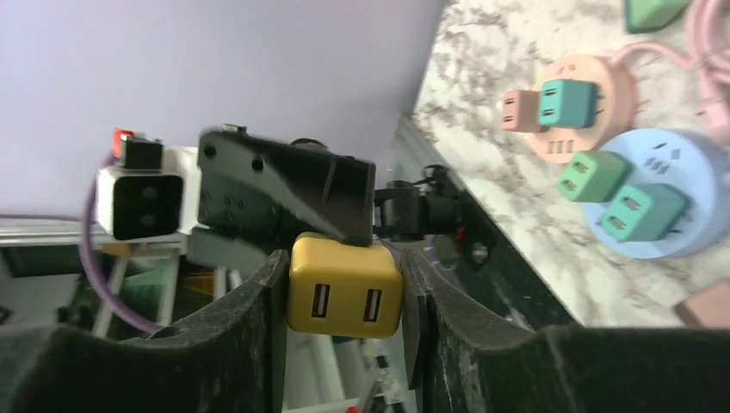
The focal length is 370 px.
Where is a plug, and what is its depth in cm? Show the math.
Position in the image: (599, 169)
Opposite edges: (577, 202), (609, 152)
Apparent size = √((609 − 577)² + (202 − 152)²) = 59 px
Physical size ≈ 4.9 cm
Depth = focal length × physical size / apparent size = 370 × 4.9 / 59 = 30.7 cm
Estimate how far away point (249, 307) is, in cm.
8.6
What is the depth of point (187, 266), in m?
2.50
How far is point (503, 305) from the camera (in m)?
0.50
